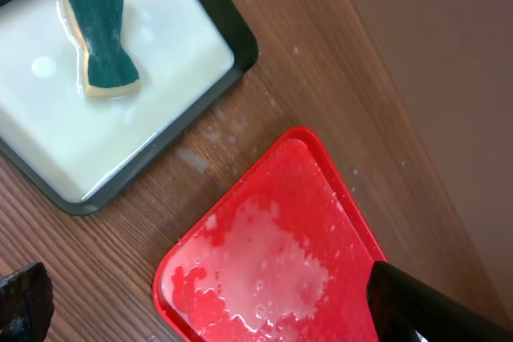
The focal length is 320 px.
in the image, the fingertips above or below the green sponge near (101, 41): below
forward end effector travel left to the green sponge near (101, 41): 23.4 centimeters
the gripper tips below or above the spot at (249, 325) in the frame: above
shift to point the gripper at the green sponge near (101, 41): 9.8 centimeters left, then 4.9 centimeters up
